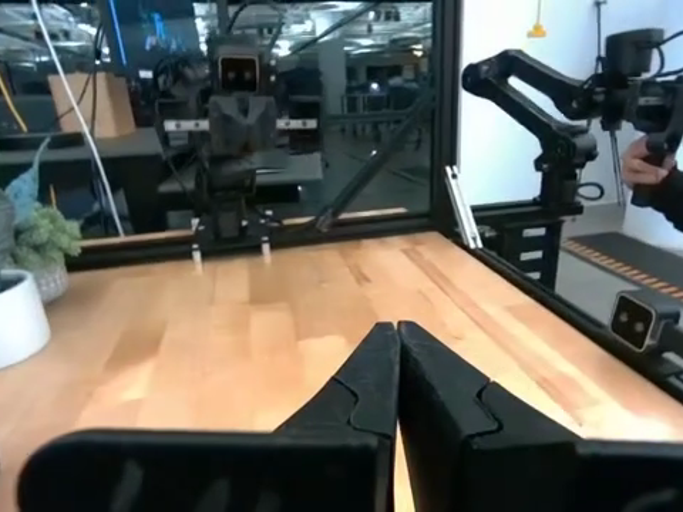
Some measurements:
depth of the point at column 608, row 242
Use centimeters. about 269 centimeters
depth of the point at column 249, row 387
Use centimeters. about 41 centimeters
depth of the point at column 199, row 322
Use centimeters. about 53 centimeters
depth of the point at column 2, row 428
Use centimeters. about 37 centimeters
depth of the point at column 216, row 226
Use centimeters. about 74 centimeters
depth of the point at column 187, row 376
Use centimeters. about 43 centimeters
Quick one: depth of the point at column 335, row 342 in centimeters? about 47 centimeters
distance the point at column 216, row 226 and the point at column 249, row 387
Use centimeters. about 39 centimeters
